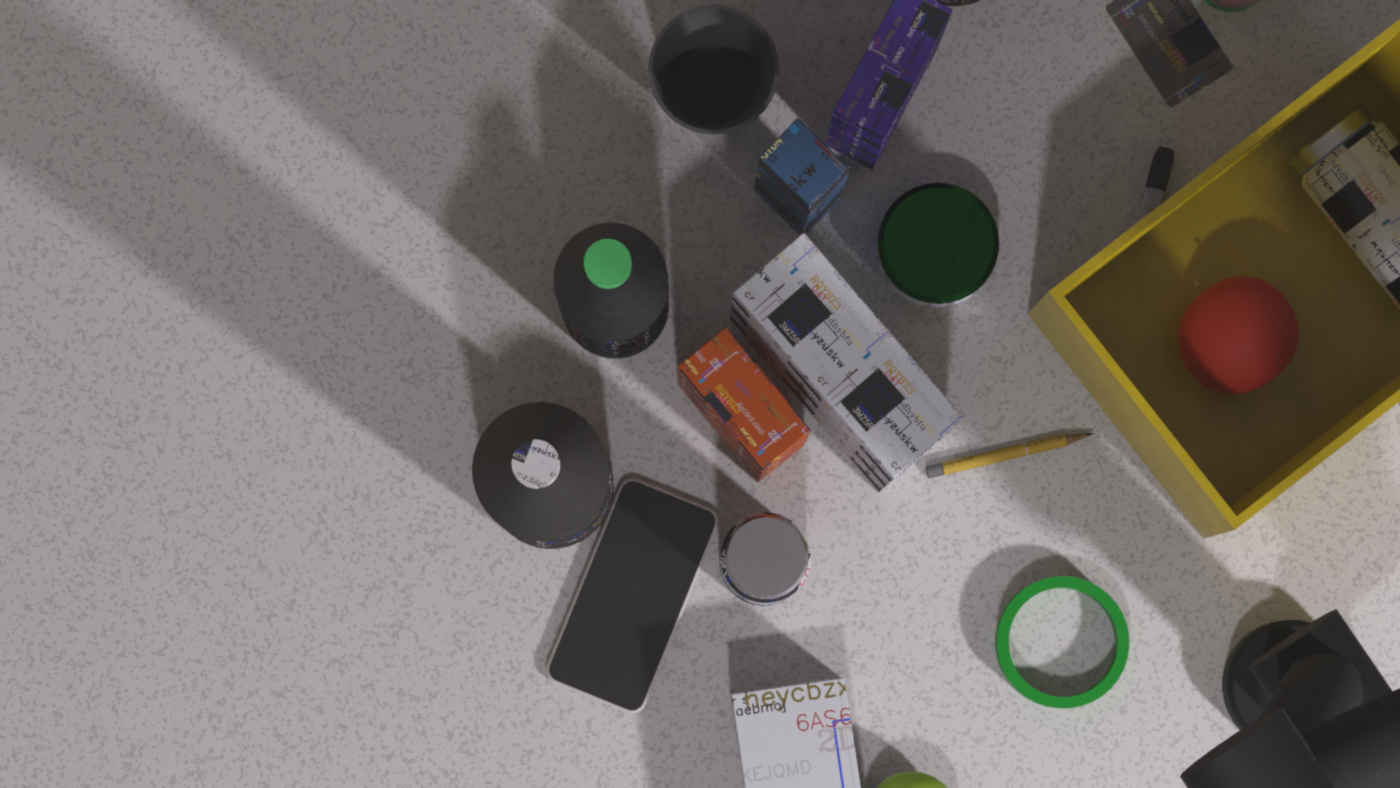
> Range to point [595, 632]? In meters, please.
2.94 meters
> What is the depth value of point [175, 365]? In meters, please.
2.96 meters
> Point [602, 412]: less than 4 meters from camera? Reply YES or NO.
YES
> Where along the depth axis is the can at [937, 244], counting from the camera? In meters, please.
2.93 meters
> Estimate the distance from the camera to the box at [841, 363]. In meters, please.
2.74 meters
